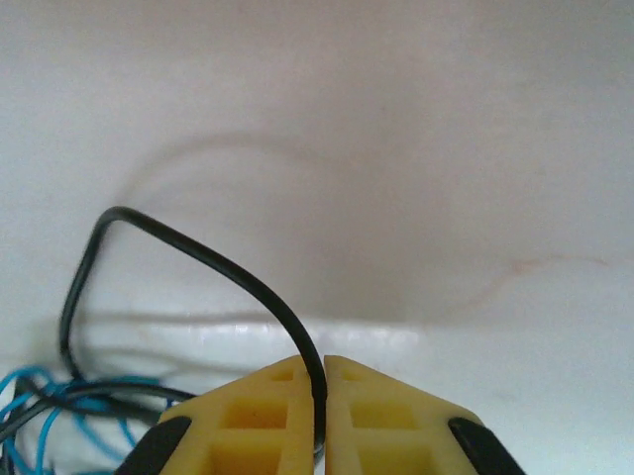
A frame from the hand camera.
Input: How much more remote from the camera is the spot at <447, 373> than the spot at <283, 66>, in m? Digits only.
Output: 0.022
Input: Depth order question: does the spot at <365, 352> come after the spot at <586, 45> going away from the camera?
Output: yep
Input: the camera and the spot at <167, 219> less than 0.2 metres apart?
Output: yep
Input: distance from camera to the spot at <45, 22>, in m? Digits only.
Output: 0.090
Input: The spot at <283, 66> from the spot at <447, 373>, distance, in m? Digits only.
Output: 0.092
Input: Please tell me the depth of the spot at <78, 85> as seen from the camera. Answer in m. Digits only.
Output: 0.094
